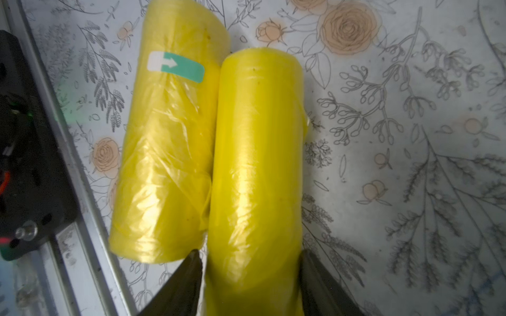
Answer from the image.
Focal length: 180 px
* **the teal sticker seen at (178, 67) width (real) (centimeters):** 1.0
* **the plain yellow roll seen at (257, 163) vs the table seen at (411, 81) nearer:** plain yellow roll
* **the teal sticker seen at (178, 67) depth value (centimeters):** 9.2
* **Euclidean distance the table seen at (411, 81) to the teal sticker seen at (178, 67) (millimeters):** 144
